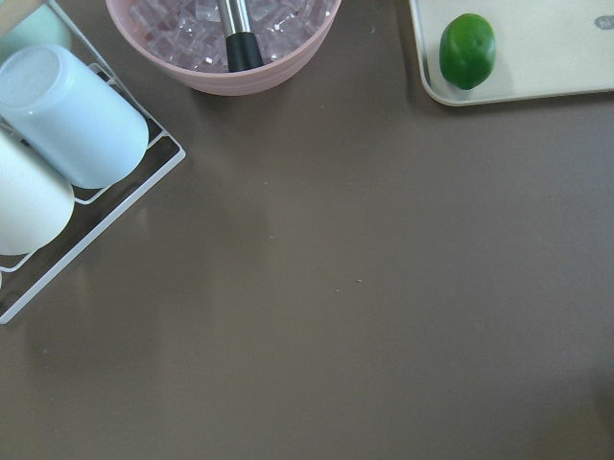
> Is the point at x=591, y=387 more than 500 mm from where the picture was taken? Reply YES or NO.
NO
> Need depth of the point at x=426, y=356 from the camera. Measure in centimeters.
39.2 cm
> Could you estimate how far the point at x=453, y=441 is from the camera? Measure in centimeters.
37.8 cm
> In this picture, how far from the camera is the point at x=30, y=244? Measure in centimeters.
31.8 cm
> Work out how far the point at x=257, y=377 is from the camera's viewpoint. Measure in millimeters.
388 mm
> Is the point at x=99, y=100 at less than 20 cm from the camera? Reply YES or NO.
NO
